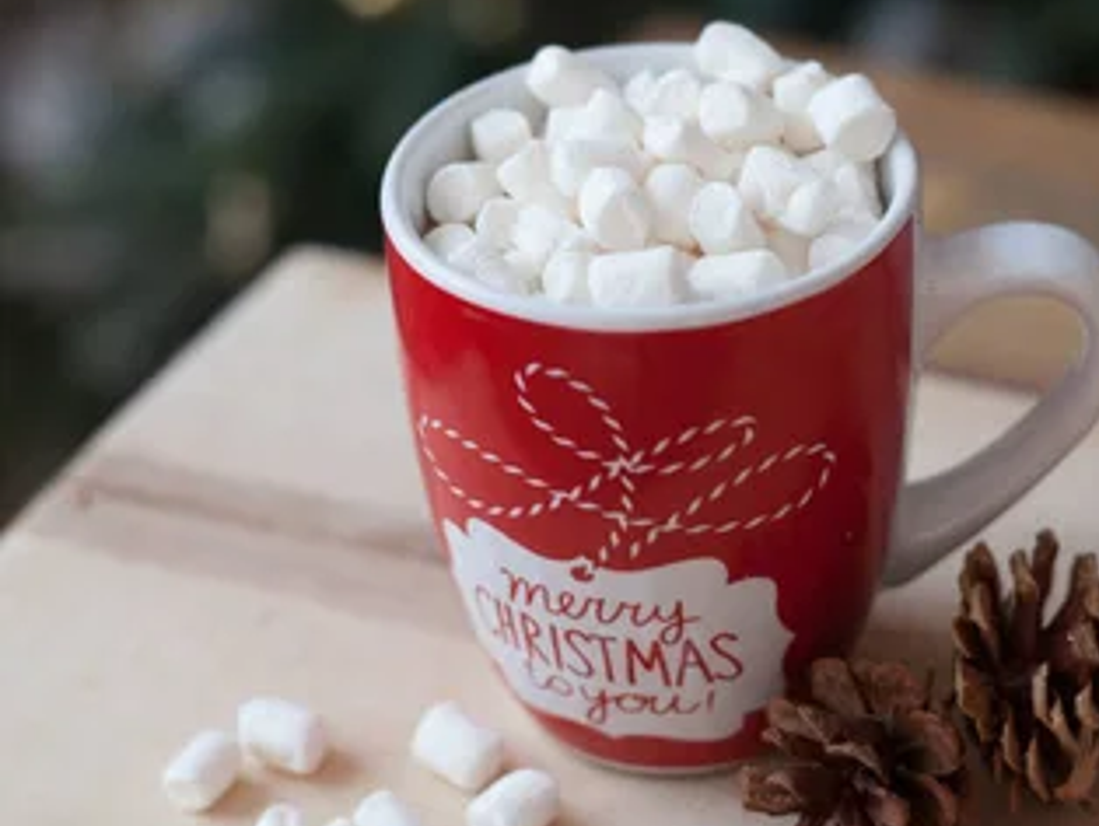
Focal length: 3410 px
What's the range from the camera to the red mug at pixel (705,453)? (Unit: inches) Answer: Around 22.6 in.
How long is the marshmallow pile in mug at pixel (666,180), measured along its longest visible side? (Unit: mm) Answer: Around 81 mm.
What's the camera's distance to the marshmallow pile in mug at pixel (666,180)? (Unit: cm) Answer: Around 58.0 cm.
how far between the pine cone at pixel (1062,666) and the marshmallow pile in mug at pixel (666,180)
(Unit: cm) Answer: Around 11.2 cm.
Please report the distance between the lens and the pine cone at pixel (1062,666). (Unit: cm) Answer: Around 59.8 cm.
